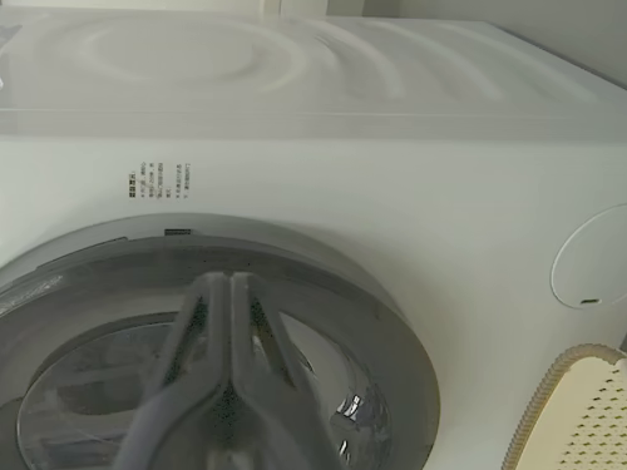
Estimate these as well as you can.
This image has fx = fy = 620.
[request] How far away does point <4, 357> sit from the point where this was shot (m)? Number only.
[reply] 0.464
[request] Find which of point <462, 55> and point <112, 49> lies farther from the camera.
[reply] point <462, 55>
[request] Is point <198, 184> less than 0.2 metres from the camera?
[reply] No.
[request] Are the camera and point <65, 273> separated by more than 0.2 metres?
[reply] Yes.
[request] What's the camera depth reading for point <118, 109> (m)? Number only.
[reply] 0.486
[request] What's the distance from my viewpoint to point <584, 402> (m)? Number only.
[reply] 0.586
